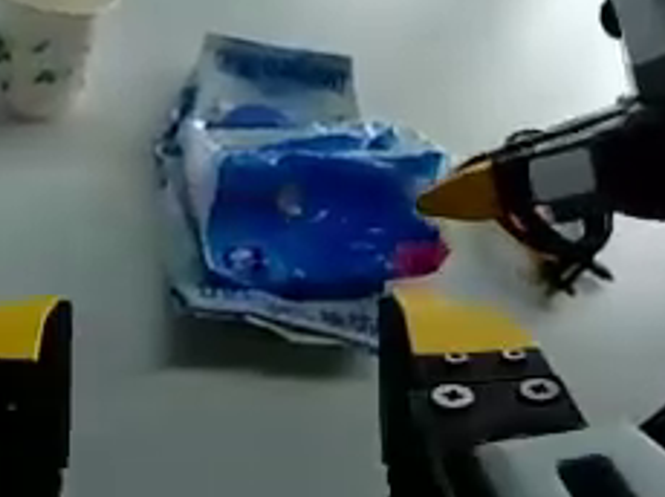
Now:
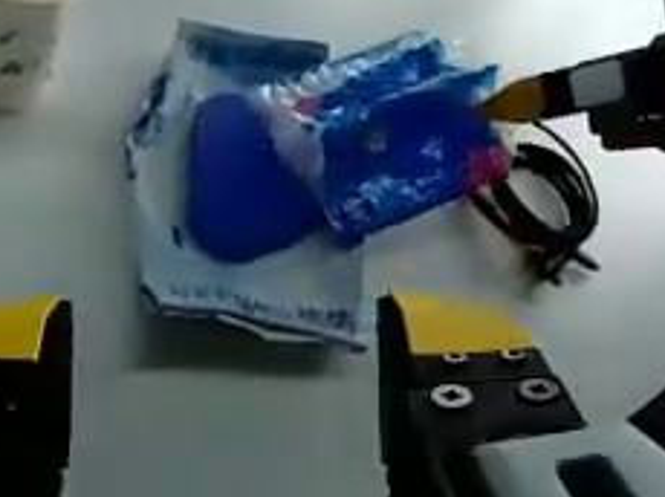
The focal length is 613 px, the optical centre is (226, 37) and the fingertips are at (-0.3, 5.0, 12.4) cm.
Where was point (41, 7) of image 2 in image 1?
[75, 17]
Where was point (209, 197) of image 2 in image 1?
[236, 204]
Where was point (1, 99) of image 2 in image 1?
[32, 107]
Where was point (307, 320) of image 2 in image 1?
[330, 323]
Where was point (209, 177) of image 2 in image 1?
[237, 185]
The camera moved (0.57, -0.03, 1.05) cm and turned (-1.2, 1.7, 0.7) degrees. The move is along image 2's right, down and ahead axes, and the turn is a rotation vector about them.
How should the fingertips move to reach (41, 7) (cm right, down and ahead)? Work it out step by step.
Match in image 1: (75, 17)
Lens distortion: too large to triangulate
Estimated depth ~ 27.6 cm
Right of the camera ~ -8.6 cm
Down from the camera ~ -1.4 cm
Offset = (right, down, depth) - fingertips = (-8.6, -1.4, 27.6) - (-0.3, 5.0, 12.4) = (-8.3, -6.4, 15.2) cm
Between the fingers? no
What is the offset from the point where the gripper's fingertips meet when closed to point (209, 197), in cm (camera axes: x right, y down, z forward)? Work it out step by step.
Match in image 1: (236, 204)
Lens distortion: too large to triangulate
Estimated depth ~ 29.6 cm
Right of the camera ~ -0.9 cm
Down from the camera ~ 8.0 cm
Offset = (right, down, depth) - fingertips = (-0.9, 8.0, 29.6) - (-0.3, 5.0, 12.4) = (-0.6, 3.0, 17.2) cm
Between the fingers? no
